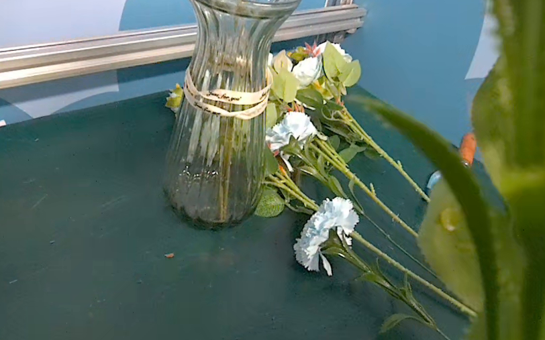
- Between the point at x=52, y=245 and the point at x=0, y=200, how far is it (cm)? Return JSON.
- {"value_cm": 7.1}
- How far into the scene is the point at x=0, y=200, counting from the camera (cm)? Return JSON.
- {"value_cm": 40.7}
- Range to the point at x=43, y=202 (cm)? Return JSON.
- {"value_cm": 41.8}
- How much more remote from the camera is the point at x=319, y=179 than the point at x=226, y=286 (cm)? Return JSON.
- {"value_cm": 13.6}
- Which of these is closer to the viewer: the point at x=114, y=198 or the point at x=123, y=296? Return JSON.
- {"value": "point at x=123, y=296"}
- Estimate depth: the point at x=52, y=245. (in cm) Return JSON.
- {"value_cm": 38.4}
